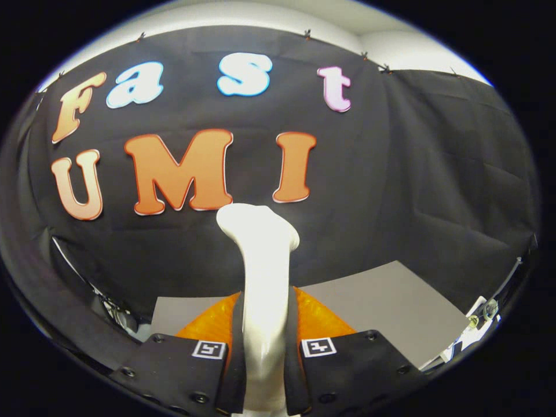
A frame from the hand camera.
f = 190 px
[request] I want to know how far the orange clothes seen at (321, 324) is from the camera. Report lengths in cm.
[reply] 8.5 cm.
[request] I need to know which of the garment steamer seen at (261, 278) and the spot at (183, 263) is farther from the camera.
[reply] The spot at (183, 263).
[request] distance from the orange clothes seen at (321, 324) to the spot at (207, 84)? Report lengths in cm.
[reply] 77.1 cm.
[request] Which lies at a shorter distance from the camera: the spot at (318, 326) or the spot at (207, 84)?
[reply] The spot at (318, 326).
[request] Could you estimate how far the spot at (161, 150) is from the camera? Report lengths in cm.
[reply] 53.7 cm.
